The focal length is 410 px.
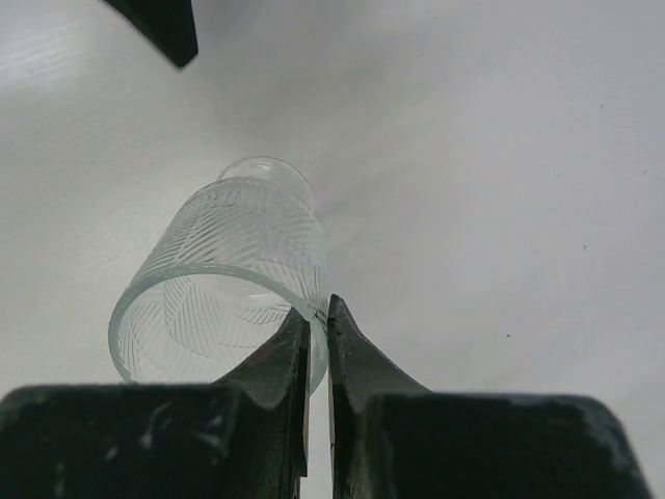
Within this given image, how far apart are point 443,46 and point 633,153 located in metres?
0.19

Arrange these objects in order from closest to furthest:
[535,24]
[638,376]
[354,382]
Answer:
[354,382] < [535,24] < [638,376]

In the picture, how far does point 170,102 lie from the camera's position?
0.28 meters

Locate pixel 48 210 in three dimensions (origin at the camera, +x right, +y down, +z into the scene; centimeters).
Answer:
(-19.0, -2.8, 27.0)

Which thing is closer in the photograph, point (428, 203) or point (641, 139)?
point (428, 203)

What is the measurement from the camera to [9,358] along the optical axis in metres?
0.28

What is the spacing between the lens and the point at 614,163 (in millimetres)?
339

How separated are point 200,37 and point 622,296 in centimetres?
40.0

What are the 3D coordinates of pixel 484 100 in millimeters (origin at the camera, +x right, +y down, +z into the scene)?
(118, -118, 314)

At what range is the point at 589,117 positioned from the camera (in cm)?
33.0

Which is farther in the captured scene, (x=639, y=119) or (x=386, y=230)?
(x=639, y=119)

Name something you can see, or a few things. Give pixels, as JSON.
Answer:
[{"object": "wine glass", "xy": [223, 269]}]

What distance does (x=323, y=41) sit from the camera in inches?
11.35

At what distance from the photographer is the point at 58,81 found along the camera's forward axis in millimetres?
263

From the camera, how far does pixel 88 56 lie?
0.867 ft

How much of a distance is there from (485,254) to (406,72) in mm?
154

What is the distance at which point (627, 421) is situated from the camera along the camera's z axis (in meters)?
0.37

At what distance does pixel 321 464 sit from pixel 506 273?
0.874 ft
